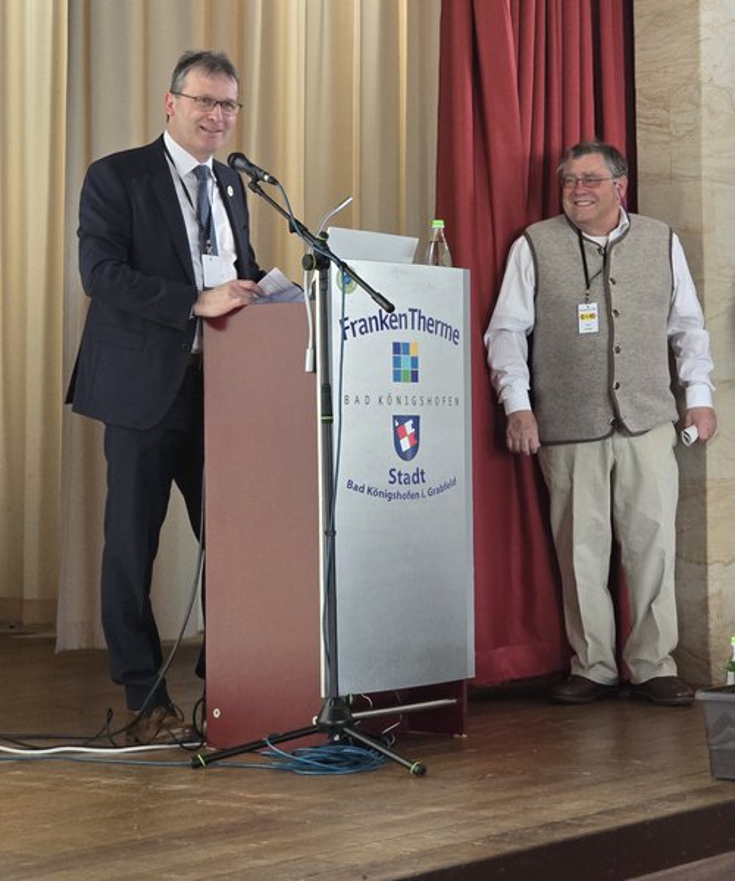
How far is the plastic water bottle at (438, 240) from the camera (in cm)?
413.7
